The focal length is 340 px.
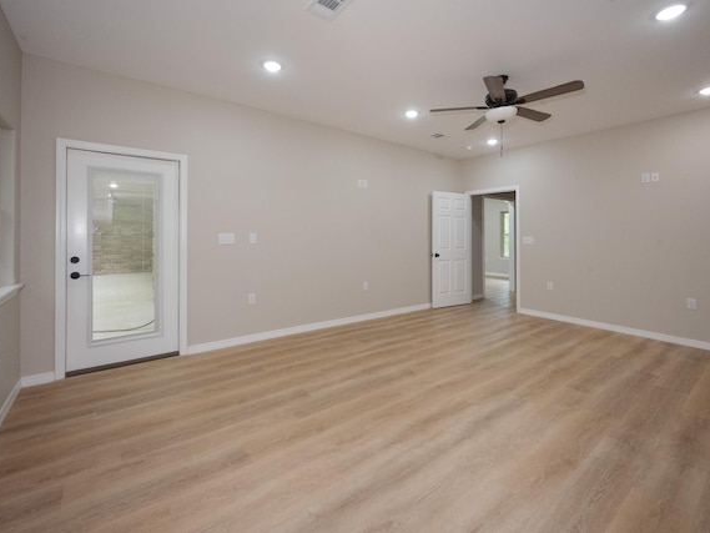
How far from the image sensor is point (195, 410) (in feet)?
8.42

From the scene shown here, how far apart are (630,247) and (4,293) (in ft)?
22.1

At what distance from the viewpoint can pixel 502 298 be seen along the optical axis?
7323 mm

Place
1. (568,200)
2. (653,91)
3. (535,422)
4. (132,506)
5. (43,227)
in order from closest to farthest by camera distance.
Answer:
(132,506) < (535,422) < (43,227) < (653,91) < (568,200)

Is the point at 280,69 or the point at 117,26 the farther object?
the point at 280,69

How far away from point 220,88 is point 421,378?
3605 millimetres

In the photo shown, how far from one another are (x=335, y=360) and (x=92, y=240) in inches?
105

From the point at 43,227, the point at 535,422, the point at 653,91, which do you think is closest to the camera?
the point at 535,422

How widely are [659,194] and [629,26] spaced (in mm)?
2805

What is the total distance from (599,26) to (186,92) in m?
3.85

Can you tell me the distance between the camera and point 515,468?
192cm

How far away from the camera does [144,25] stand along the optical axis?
8.57 ft

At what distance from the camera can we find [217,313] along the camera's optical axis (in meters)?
3.97

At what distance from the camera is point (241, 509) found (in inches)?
63.3

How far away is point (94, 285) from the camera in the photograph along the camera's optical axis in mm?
3291

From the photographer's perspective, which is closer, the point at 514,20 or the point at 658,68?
the point at 514,20

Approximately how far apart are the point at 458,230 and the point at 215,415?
17.9 ft

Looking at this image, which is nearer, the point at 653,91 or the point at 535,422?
the point at 535,422

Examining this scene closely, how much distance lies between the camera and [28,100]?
294 cm

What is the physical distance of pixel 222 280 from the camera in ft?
13.1

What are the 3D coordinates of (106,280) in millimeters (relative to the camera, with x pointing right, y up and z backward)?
(-2463, -138, -3362)

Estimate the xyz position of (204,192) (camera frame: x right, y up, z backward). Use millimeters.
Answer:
(-1703, 828, -3837)

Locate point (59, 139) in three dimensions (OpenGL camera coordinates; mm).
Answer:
(-2669, 1147, -3055)
